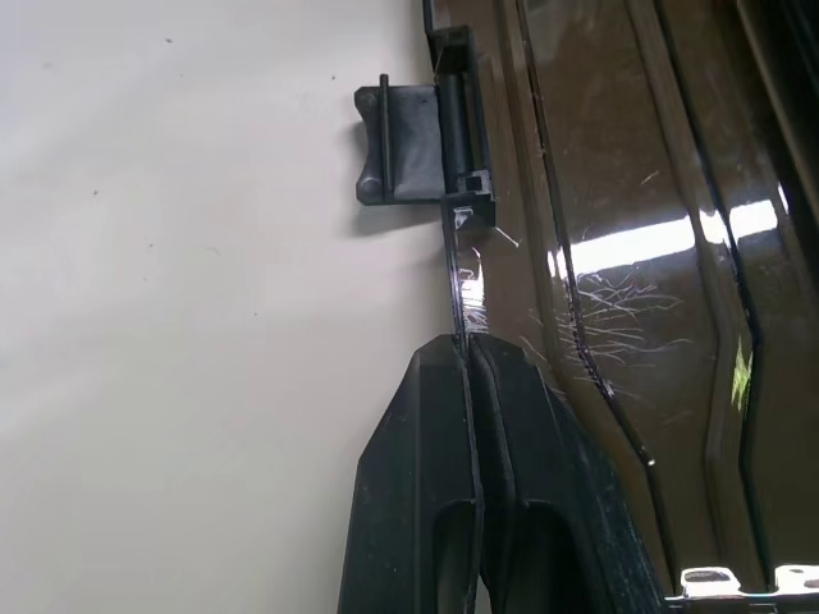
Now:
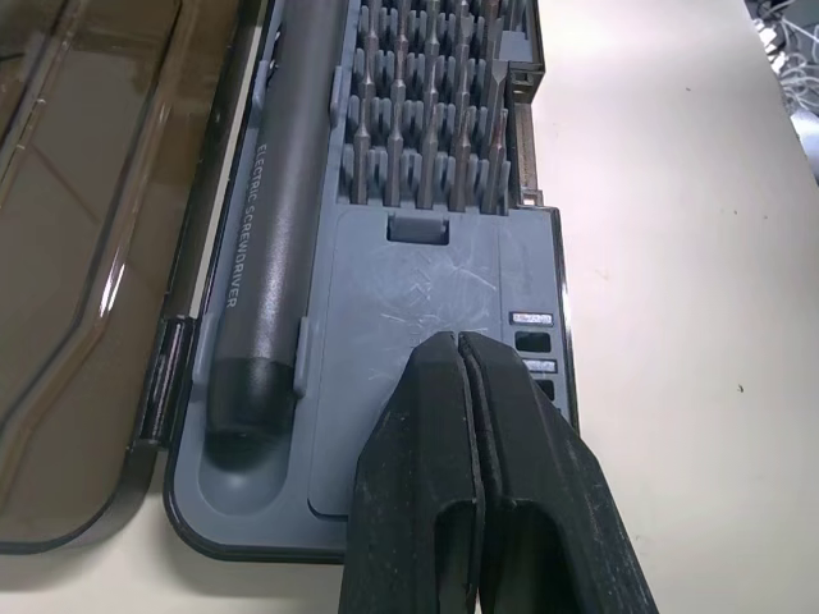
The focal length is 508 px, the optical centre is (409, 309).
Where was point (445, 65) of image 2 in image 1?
out of view
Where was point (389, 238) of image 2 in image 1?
out of view
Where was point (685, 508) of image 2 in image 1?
out of view
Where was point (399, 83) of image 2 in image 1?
out of view
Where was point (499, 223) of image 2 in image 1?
out of view
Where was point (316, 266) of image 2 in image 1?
out of view
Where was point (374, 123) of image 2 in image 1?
out of view
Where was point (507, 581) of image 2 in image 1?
on the gripper
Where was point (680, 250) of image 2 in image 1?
out of view
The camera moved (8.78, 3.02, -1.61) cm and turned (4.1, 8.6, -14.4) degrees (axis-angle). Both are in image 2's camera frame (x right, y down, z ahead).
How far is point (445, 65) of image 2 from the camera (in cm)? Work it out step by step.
In image 1: out of view, so can't triangulate
Depth by eye: about 13.9 cm
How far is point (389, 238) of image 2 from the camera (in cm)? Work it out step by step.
In image 1: out of view, so can't triangulate
Depth by eye: about 12.1 cm
